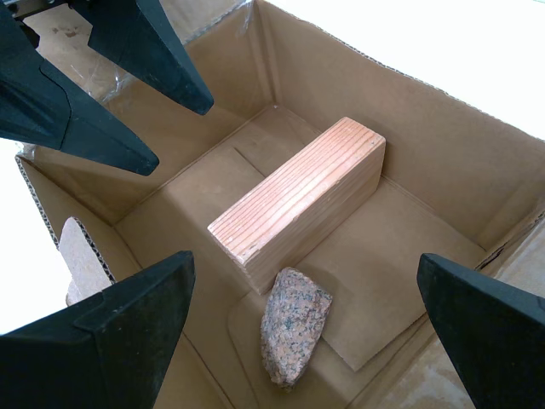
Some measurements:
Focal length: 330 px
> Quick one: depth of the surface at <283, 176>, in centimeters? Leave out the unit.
21.2
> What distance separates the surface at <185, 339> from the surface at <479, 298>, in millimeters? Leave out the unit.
201
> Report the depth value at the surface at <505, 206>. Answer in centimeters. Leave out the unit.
19.4
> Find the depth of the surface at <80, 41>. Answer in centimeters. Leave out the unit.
21.3
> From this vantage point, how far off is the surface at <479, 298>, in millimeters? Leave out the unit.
78
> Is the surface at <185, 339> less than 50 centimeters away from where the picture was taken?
yep
